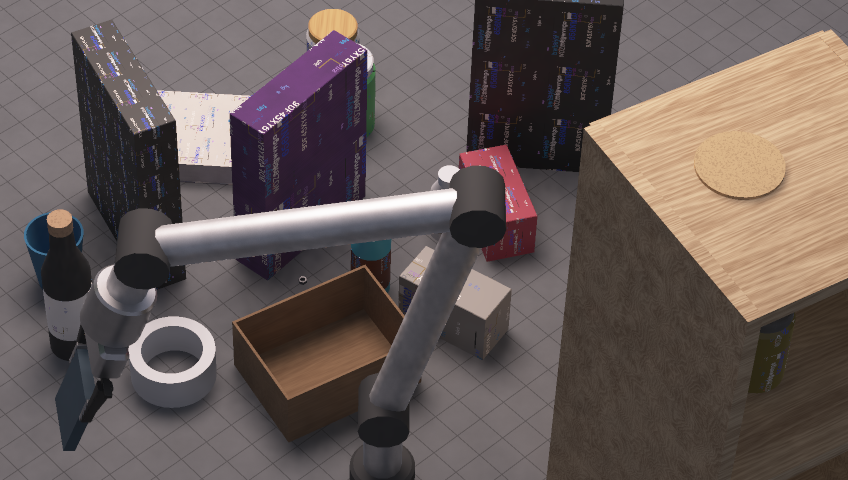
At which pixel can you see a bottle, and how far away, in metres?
(64, 284), 3.013 metres

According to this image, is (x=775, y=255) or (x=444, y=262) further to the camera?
(x=444, y=262)

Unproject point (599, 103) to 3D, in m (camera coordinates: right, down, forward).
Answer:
(0.229, -0.178, 3.260)

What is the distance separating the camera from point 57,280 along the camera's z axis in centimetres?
301.1

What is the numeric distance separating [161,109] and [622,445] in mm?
703

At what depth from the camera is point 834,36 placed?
265.5cm

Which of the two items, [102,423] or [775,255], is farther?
[102,423]

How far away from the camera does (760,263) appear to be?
243.7cm

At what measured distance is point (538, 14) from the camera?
3151 millimetres

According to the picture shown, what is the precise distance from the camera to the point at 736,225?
247.0cm

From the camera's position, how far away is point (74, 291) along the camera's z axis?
302.3cm

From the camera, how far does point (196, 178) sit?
10.902 feet

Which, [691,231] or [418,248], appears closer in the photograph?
[691,231]

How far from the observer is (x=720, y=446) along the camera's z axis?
2539 millimetres

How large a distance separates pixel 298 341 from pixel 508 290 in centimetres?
27.3

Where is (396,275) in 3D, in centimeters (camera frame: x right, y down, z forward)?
(-3.5, 4.6, 322.8)

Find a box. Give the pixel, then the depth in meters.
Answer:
(125, 132), 3.012 meters

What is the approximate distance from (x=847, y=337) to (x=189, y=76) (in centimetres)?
110.5

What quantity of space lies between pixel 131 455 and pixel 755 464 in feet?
2.62
